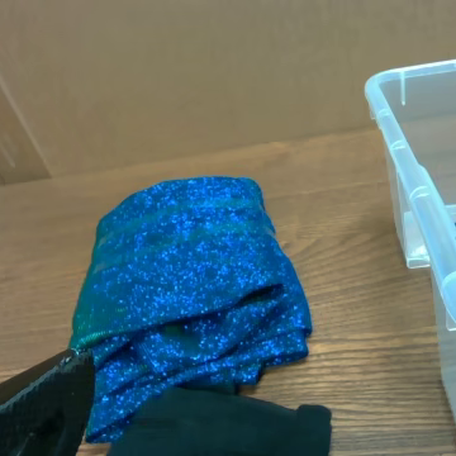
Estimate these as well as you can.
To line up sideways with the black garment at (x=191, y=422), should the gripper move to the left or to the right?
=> Left.
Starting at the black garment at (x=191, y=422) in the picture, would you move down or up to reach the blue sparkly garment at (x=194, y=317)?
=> Up.
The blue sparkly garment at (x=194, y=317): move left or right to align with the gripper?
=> Right.
